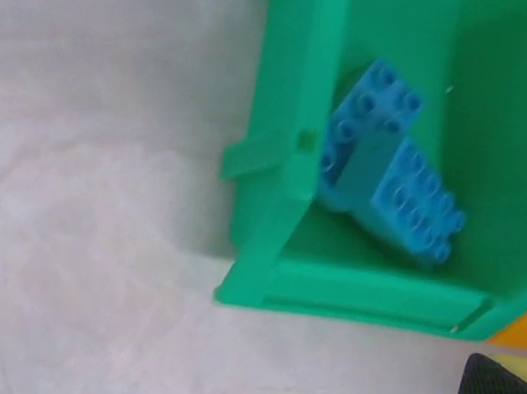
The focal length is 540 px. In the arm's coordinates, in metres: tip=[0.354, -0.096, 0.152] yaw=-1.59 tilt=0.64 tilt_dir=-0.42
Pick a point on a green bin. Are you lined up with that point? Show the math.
Green bin: pixel (304, 46)
Spot straight below the gripper: (106, 310)
Error right in the image ≈ 0.051 m
Error up in the image ≈ 0.087 m
Image right, in the arm's axes = (cos(yaw), sin(yaw)) = (cos(-1.59), sin(-1.59)) = (-0.019, -1.000)
Image up, in the arm's axes = (-sin(yaw), cos(yaw)) = (1.000, -0.019)
Move = error right × image right + error up × image up = 0.051 × (-0.019, -1.000) + 0.087 × (1.000, -0.019) = (0.086, -0.053) m
Target = tip + move = (0.354, -0.096) + (0.086, -0.053) = (0.440, -0.149) m
Distance to move = √(0.086² + (-0.053)²) = 0.101 m
Lined up (within 0.02 m)? 0.101 ≥ 0.02, so no
